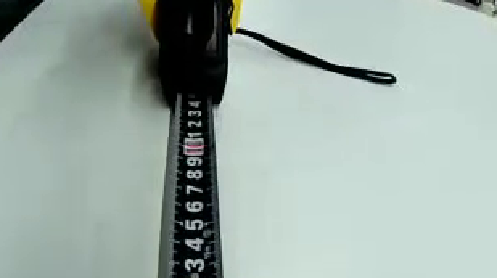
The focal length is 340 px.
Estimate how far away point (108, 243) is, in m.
0.155
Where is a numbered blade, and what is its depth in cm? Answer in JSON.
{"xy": [192, 261], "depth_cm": 13.7}
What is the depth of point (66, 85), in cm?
25.2
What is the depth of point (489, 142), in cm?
20.8
